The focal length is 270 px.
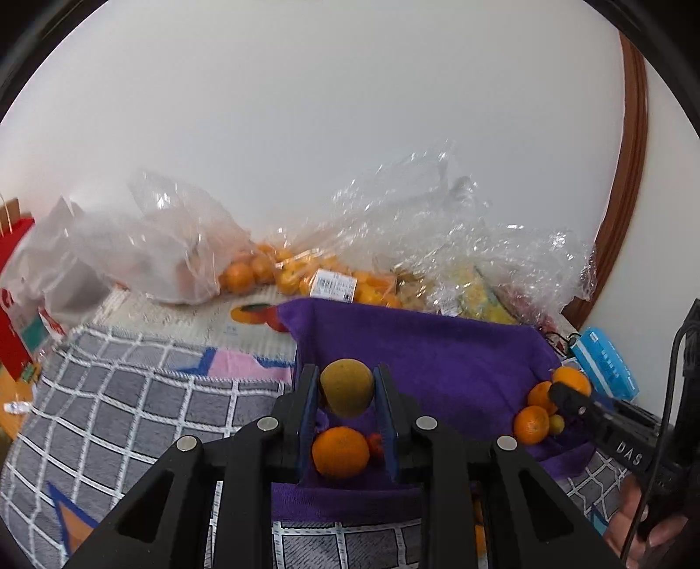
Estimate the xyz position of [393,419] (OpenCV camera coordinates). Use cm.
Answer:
(1.5, 3.7, 8.0)

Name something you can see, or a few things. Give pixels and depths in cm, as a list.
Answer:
- purple towel (438,359): 29.7 cm
- greenish-brown round fruit (347,386): 10.7 cm
- white wall (333,131): 31.4 cm
- grey checked blanket (131,416): 15.8 cm
- mandarin (340,452): 16.1 cm

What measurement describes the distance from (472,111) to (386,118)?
0.142 meters

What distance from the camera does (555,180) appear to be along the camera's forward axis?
36.1 centimetres

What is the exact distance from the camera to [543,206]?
393mm

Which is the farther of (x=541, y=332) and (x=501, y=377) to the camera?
(x=541, y=332)

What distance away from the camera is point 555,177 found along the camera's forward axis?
1.173 feet

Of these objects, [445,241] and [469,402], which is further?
[445,241]

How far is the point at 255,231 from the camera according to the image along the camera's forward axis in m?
0.381

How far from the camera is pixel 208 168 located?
1.045 ft

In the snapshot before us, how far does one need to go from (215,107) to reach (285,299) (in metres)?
0.299

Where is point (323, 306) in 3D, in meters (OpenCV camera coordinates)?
(-0.024, 0.002, 0.286)

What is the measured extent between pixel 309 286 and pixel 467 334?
21.1cm

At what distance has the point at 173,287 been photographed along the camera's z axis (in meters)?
0.247

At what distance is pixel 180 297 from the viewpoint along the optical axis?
0.255 meters

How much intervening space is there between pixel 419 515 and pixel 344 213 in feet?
1.073

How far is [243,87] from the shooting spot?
0.259m
